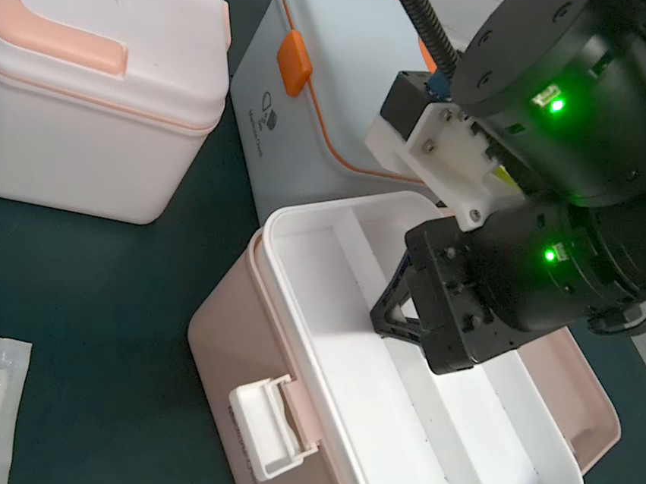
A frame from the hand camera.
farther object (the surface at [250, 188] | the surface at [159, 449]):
the surface at [250, 188]
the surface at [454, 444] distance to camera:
13 inches
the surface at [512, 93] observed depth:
7 inches
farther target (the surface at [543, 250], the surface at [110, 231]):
the surface at [110, 231]
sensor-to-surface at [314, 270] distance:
13 inches
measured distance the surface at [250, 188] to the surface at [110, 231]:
6 inches
